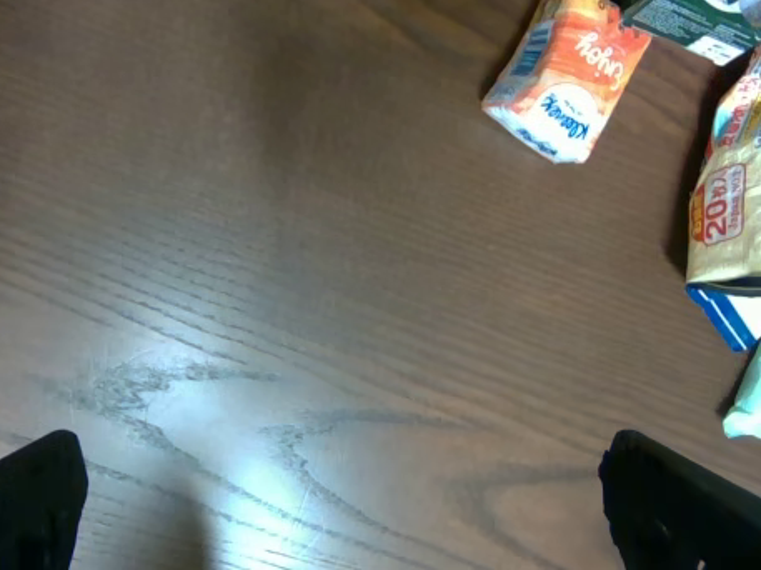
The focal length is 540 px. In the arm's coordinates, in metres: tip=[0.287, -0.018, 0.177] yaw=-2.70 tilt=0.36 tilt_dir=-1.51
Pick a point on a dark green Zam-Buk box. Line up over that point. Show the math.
Dark green Zam-Buk box: at (698, 9)
Going straight down, the gripper lands at: (286, 293)
Gap right in the image ≈ 0.180 m
Gap up in the image ≈ 0.135 m
Image right, in the arm's axes = (cos(yaw), sin(yaw)) = (cos(-2.70), sin(-2.70)) = (-0.904, -0.427)
Image up, in the arm's axes = (-sin(yaw), cos(yaw)) = (0.427, -0.904)
Move = gap right × image right + gap up × image up = 0.180 × (-0.904, -0.427) + 0.135 × (0.427, -0.904) = (-0.105, -0.199) m
Target = tip + move = (0.287, -0.018) + (-0.105, -0.199) = (0.182, -0.217) m
Distance to move = √((-0.105)² + (-0.199)²) = 0.225 m
Lined up before the move (within 0.02 m)? 0.225 ≥ 0.02, so no
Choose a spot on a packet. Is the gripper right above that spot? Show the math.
Packet: at (555, 94)
Going straight down, the gripper lands at: (286, 293)
Gap right in the image ≈ 0.119 m
Gap up in the image ≈ 0.097 m
Image right, in the arm's axes = (cos(yaw), sin(yaw)) = (cos(-2.70), sin(-2.70)) = (-0.904, -0.427)
Image up, in the arm's axes = (-sin(yaw), cos(yaw)) = (0.427, -0.904)
Move = gap right × image right + gap up × image up = 0.119 × (-0.904, -0.427) + 0.097 × (0.427, -0.904) = (-0.066, -0.139) m
Target = tip + move = (0.287, -0.018) + (-0.066, -0.139) = (0.221, -0.157) m
Distance to move = √((-0.066)² + (-0.139)²) = 0.154 m
Lined up (within 0.02 m)? 0.154 ≥ 0.02, so no
